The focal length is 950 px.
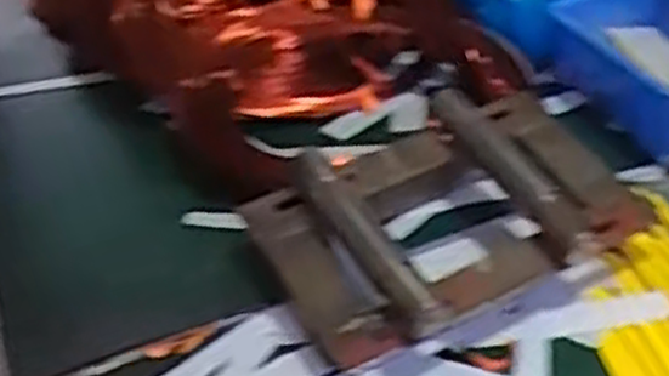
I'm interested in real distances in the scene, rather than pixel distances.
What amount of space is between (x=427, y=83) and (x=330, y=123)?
0.09 m

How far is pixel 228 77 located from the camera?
2.119 feet

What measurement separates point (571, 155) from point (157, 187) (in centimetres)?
25.9

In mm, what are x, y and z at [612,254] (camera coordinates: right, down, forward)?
(157, 37, 523)

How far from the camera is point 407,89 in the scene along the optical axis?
700 millimetres

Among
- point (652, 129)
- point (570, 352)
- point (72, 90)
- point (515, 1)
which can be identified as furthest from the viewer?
point (72, 90)

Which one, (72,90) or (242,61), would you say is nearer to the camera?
(242,61)

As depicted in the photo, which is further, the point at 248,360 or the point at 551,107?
the point at 551,107

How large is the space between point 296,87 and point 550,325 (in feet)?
1.01

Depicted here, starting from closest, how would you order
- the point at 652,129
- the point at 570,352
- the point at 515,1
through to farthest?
the point at 570,352 → the point at 652,129 → the point at 515,1

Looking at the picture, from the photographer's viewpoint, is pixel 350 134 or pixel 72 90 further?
pixel 72 90

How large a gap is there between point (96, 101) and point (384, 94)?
0.22 meters

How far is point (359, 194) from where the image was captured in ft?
1.79

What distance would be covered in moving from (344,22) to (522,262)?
241 mm

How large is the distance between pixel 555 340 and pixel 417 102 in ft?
0.79

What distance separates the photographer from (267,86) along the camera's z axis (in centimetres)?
71.1

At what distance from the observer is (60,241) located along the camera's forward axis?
2.126 ft

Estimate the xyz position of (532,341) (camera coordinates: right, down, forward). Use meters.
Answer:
(0.103, 0.080, 0.486)

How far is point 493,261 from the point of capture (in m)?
0.50

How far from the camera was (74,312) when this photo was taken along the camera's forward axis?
604 millimetres

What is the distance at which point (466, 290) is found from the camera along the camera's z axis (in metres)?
0.49

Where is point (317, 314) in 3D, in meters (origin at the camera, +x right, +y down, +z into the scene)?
(-0.008, 0.065, 0.493)

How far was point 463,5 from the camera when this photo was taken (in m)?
0.68
